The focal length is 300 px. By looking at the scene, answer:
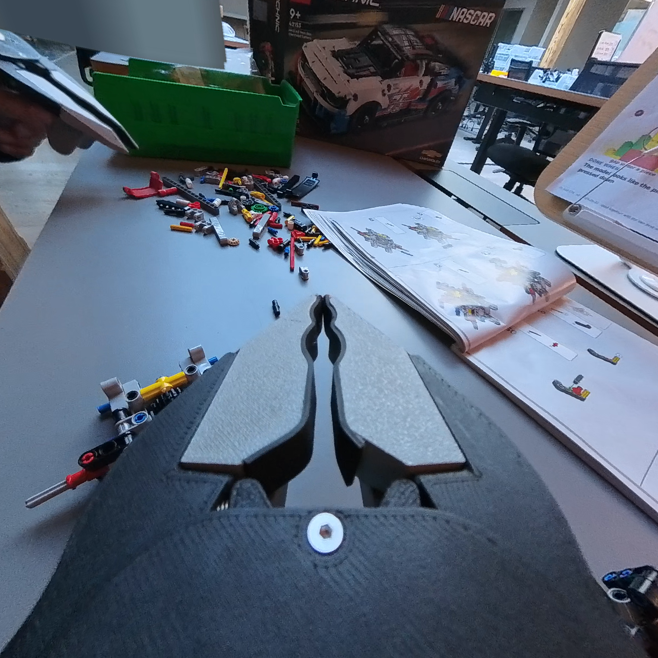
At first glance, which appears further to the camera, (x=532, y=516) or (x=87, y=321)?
(x=87, y=321)

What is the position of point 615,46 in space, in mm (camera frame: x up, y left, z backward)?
(2560, -2593, -2744)

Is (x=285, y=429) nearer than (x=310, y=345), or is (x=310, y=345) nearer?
(x=285, y=429)

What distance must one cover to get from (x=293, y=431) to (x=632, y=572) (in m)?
0.159

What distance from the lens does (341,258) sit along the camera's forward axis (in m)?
0.342

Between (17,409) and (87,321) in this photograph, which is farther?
(87,321)

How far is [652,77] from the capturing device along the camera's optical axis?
0.329 metres

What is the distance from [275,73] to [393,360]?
77.9cm

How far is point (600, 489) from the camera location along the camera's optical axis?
0.627 ft

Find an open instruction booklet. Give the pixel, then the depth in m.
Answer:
(450, 270), 0.333 m

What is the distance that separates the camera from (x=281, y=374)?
8.8 cm

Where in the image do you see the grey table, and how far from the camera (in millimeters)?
(121, 297), 247 millimeters

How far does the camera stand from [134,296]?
0.823 feet

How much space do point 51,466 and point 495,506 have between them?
204 mm

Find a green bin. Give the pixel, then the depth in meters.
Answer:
(198,119), 0.449 meters

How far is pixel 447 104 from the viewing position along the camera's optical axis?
0.607 metres

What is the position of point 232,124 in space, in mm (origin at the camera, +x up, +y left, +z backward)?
(319, 150, -463)

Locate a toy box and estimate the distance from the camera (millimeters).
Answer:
(373, 65), 593 millimeters

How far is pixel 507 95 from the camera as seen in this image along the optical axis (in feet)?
6.037

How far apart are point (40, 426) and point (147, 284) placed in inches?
5.32

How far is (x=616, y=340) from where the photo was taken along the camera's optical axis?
296 mm
